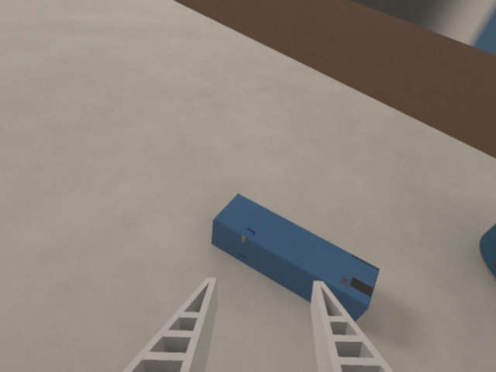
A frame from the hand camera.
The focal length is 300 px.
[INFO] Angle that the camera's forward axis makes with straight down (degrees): 46 degrees
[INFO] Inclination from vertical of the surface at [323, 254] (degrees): 90 degrees
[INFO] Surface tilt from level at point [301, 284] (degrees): 90 degrees
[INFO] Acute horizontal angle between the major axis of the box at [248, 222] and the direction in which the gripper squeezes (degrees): 27 degrees
